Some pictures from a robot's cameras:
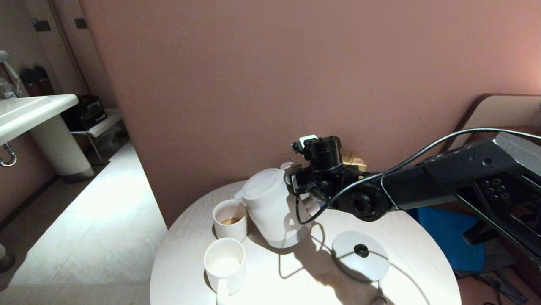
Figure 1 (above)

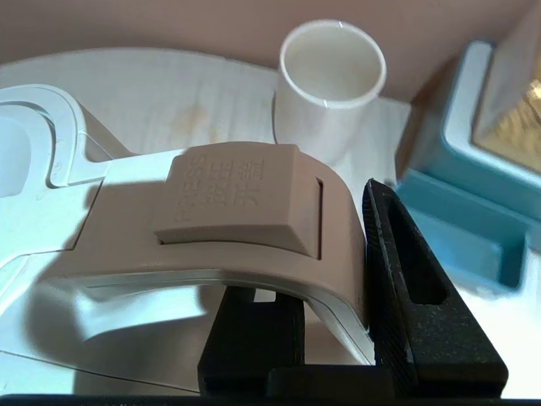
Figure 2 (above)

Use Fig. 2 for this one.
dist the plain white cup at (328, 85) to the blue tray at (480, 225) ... 17 centimeters
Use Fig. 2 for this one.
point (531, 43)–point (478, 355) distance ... 23 centimeters
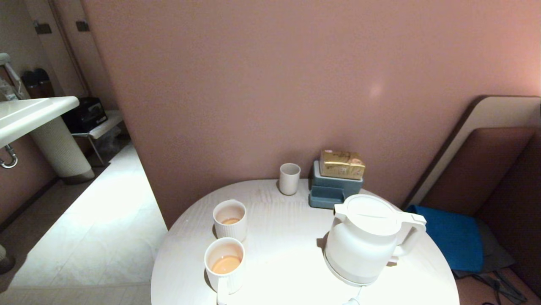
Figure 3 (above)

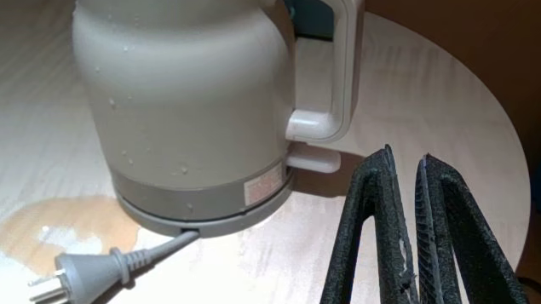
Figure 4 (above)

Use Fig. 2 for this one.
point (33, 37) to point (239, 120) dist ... 26 centimeters
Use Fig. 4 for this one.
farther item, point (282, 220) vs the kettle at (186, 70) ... Point (282, 220)
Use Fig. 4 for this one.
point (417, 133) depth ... 49 centimeters
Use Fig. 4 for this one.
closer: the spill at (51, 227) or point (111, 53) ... Point (111, 53)
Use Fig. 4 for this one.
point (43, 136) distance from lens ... 51 centimeters
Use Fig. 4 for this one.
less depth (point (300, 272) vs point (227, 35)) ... Point (227, 35)
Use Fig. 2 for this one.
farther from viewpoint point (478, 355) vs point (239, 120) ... Point (239, 120)
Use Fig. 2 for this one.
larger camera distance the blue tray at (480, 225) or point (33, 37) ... Point (33, 37)
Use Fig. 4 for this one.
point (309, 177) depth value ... 45 centimeters
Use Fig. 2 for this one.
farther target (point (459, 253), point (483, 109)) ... Point (459, 253)
